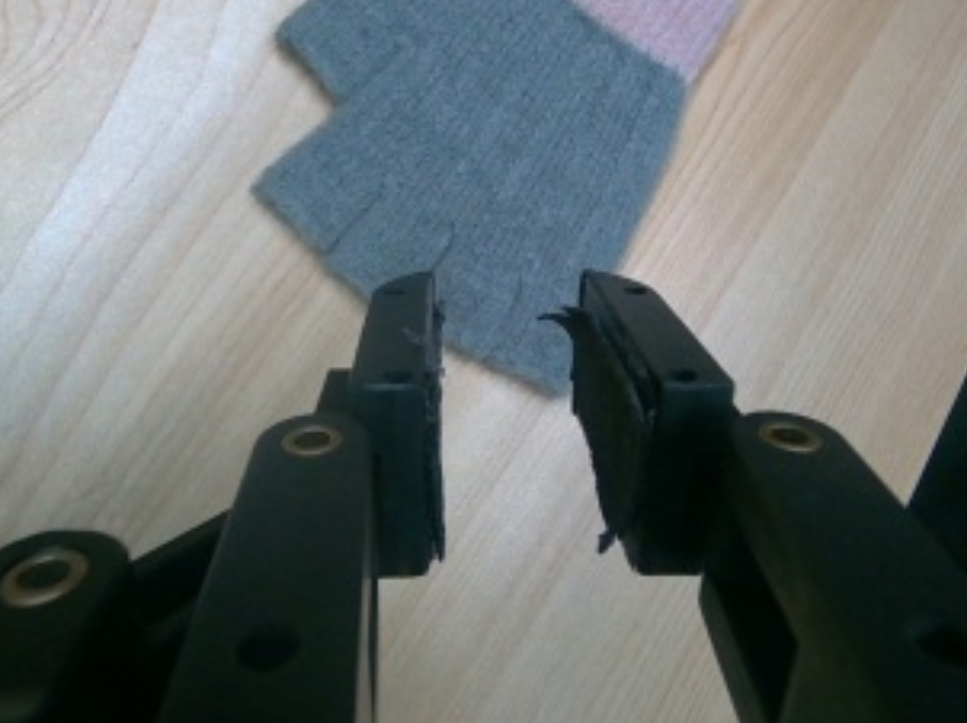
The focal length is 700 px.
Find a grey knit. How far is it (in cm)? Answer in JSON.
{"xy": [472, 177], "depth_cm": 18.4}
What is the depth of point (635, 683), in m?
0.180
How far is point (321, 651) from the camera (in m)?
0.051
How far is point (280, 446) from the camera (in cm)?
7.5
